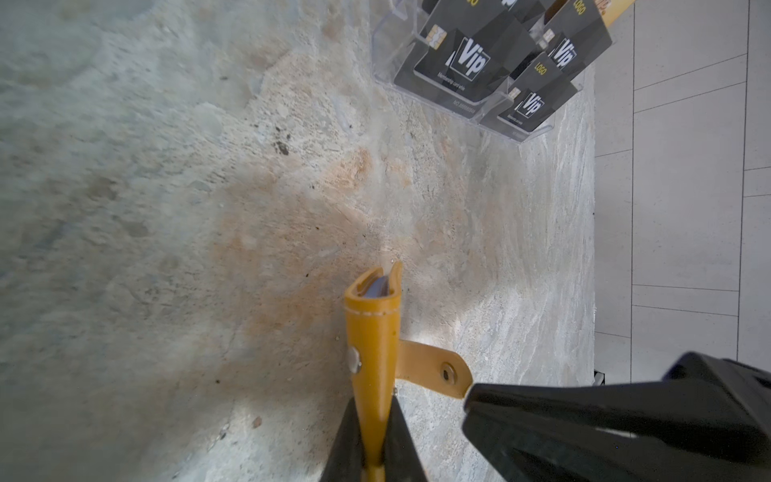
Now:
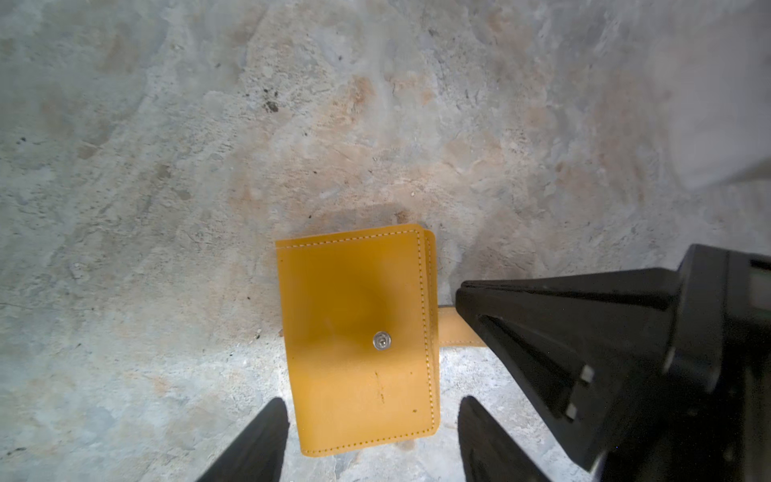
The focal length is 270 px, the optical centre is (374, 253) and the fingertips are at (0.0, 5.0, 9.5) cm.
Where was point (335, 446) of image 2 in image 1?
out of view
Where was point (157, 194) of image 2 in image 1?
[79, 221]
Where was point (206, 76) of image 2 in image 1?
[205, 84]
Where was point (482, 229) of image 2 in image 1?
[431, 294]
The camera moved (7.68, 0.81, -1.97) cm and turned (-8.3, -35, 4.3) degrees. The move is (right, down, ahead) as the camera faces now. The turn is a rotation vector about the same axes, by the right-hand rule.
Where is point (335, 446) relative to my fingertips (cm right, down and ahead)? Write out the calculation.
Same point in image 1: out of view, so can't triangulate
Depth ≈ 13.8 cm
Right of the camera ≈ -2.0 cm
Down from the camera ≈ 9.2 cm
Offset = (right, down, depth) - fingertips = (-2.0, 9.2, 13.8) - (0.0, 5.0, 9.5) = (-2.0, 4.2, 4.3) cm
Between the fingers? no
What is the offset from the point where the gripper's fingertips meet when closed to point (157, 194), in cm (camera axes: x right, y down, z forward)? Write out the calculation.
Same point in image 1: (79, 221)
Lens distortion: small
With the camera's turn undone = (79, 221) rotated by (8.3, 35, -4.3) degrees = (310, 207)
Shift in x = 310 - 157 = 153 px
Pixels from centre = 310 - 374 = -64 px
Depth = (focal length · move right - pixels from centre · move ahead) / shift = (270 · 7.68 - (-64) · (-1.97)) / 153 = (2073.6 - 126.08) / 153 = 1947.52 / 153 = 12.7 cm
Right of the camera ≈ -10.2 cm
Down from the camera ≈ -2.6 cm
Offset = (right, down, depth) - fingertips = (-10.2, -2.6, 12.7) - (0.0, 5.0, 9.5) = (-10.2, -7.6, 3.2) cm
Between the fingers? no
